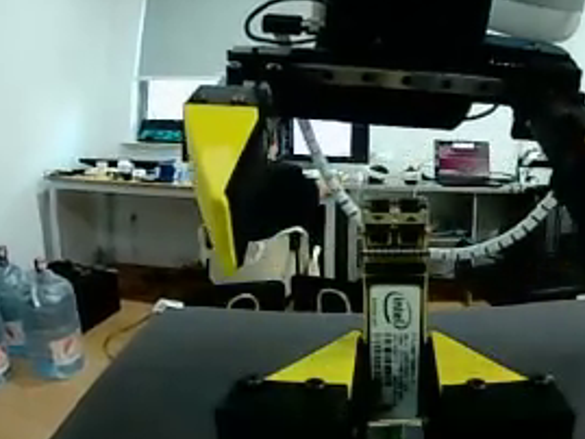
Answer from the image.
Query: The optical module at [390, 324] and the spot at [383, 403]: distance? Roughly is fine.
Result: 2cm
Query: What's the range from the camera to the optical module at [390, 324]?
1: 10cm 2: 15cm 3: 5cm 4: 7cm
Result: 1
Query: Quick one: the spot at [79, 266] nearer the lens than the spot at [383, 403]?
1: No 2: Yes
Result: 1
